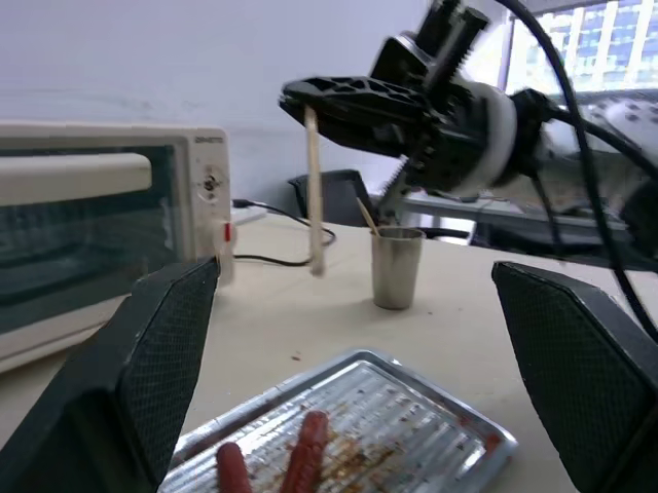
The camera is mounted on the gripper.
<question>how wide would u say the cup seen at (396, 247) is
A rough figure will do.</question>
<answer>About 5 cm</answer>
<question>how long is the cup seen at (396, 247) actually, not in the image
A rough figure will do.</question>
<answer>About 10 cm</answer>
